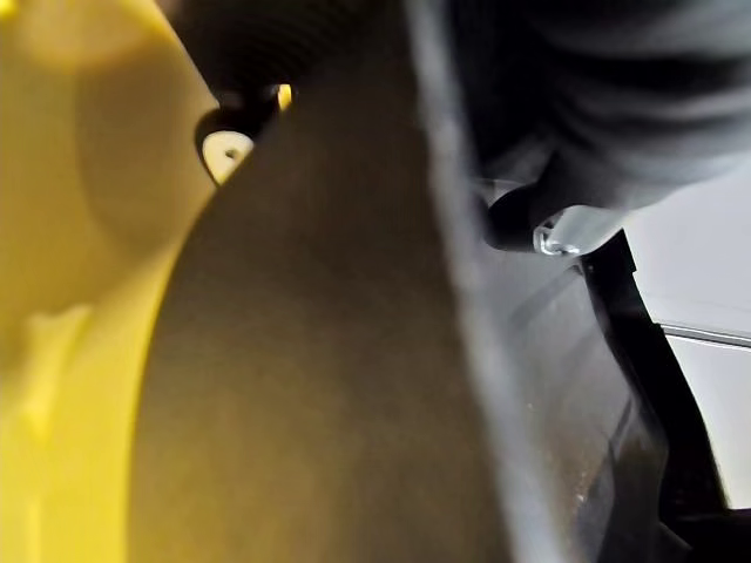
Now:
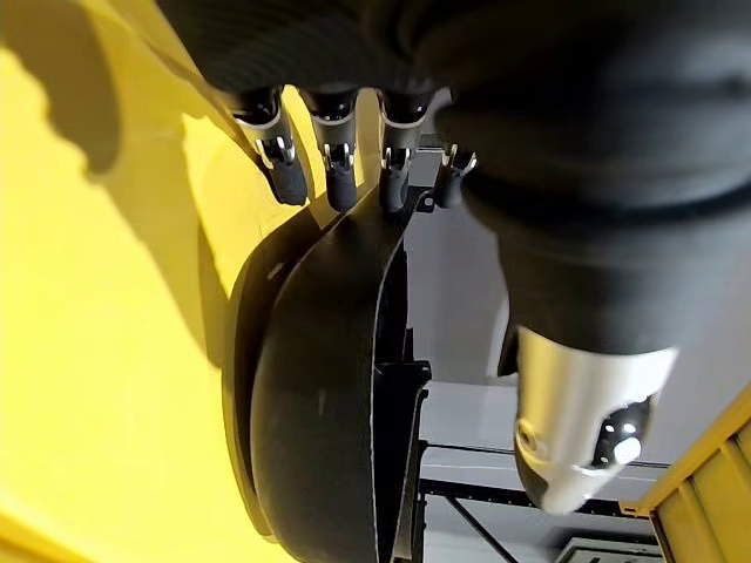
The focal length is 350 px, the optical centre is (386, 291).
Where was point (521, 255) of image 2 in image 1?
on the gripper
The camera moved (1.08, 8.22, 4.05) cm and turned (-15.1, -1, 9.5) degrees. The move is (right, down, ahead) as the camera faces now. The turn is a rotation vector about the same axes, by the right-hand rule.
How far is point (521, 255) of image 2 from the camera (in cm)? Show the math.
In image 1: it moves with the camera, so can't triangulate
Depth by eye ≈ 6.1 cm
